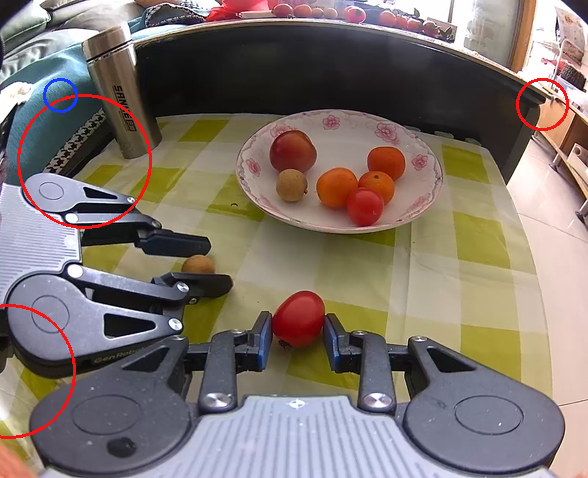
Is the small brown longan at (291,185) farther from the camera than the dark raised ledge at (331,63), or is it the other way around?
The dark raised ledge

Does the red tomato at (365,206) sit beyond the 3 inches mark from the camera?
Yes

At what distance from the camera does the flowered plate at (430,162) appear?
About 8.7 inches

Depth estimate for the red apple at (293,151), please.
About 9.0 inches

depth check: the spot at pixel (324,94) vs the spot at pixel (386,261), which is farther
The spot at pixel (324,94)

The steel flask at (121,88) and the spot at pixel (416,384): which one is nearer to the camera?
The spot at pixel (416,384)

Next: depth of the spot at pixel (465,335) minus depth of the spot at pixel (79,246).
About 2.0 inches

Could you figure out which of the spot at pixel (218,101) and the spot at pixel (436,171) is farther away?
The spot at pixel (218,101)

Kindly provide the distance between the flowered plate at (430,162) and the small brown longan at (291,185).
About 5.2 inches

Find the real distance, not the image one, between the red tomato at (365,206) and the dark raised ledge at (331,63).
About 8.2 inches

